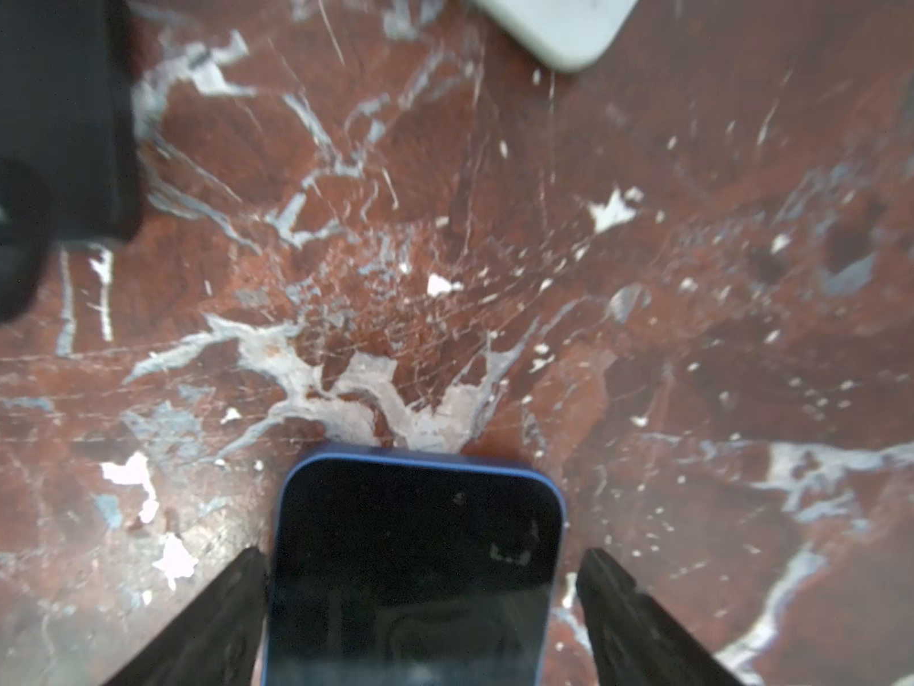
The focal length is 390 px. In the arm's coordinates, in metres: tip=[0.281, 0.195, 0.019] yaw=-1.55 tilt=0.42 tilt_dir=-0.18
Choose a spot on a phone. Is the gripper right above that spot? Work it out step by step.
Phone: at (412, 570)
Going straight down, the gripper lands at: (422, 563)
Error right in the image ~ -0.003 m
Error up in the image ~ -0.001 m
Image right, in the arm's axes = (cos(yaw), sin(yaw)) = (cos(-1.55), sin(-1.55)) = (0.021, -1.000)
Image up, in the arm's axes = (-sin(yaw), cos(yaw)) = (1.000, 0.021)
Move = error right * image right + error up * image up = -0.003 * (0.021, -1.000) + (-0.001) * (1.000, 0.021) = (-0.001, 0.003) m
Target = tip + move = (0.281, 0.195) + (-0.001, 0.003) = (0.280, 0.198) m
Distance to move = sqrt((-0.001)**2 + 0.003**2) = 0.003 m
Lined up (within 0.02 m)? 0.003 < 0.02, so yes
